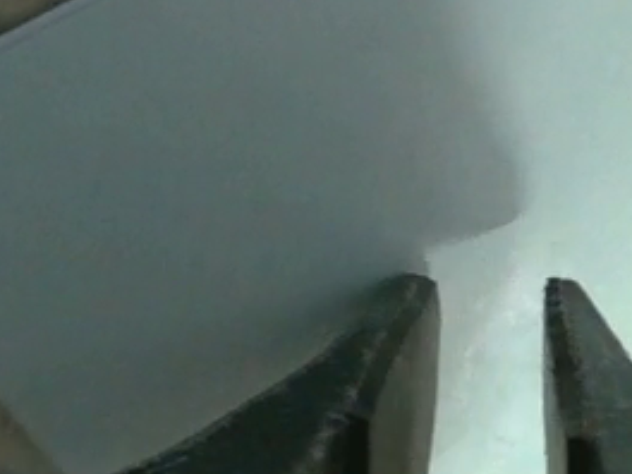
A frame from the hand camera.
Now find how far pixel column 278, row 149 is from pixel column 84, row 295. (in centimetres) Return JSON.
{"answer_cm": 2.5}
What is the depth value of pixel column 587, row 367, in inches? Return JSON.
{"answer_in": 4.0}
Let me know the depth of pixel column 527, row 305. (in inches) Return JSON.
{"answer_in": 7.0}
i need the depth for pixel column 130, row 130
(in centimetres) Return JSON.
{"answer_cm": 10.2}
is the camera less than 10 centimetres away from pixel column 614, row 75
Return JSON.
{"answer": false}
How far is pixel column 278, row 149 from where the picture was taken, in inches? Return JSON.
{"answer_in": 4.6}
